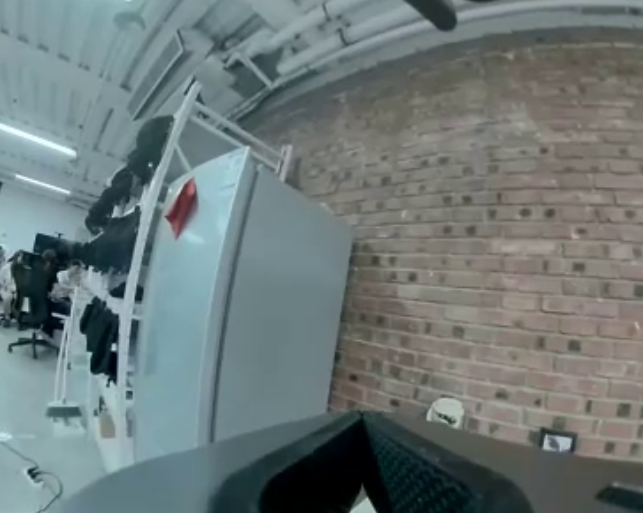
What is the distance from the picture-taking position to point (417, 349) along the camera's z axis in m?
0.836

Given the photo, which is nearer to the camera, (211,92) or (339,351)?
(339,351)

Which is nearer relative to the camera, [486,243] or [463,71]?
[486,243]

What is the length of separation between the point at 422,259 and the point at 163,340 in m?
0.872

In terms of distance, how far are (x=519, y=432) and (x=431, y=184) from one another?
2.981 feet

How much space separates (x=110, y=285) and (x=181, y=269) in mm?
833

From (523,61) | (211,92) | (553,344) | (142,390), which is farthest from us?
(211,92)

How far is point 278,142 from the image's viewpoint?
1.700 meters

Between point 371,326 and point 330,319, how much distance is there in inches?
6.44

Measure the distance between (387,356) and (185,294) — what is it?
0.687 meters

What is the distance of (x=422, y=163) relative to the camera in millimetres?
1007

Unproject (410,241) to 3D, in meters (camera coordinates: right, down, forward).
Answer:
(0.327, -0.060, 0.958)

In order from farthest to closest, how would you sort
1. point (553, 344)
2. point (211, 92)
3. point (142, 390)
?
1. point (211, 92)
2. point (142, 390)
3. point (553, 344)

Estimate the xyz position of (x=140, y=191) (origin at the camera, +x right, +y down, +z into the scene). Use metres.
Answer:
(-0.872, -0.322, 1.184)

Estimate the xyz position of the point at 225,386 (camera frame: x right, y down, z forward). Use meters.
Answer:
(-0.242, 0.315, 0.602)

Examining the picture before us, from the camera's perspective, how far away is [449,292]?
818mm

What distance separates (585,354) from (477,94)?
1.051 m

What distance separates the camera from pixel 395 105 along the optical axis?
3.857 feet

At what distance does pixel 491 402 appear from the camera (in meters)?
0.638

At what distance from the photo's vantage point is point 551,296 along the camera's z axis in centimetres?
61.2

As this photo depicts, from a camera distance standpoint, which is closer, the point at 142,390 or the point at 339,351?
the point at 142,390

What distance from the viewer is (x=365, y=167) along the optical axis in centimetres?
118.4

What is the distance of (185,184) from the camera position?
0.768 meters
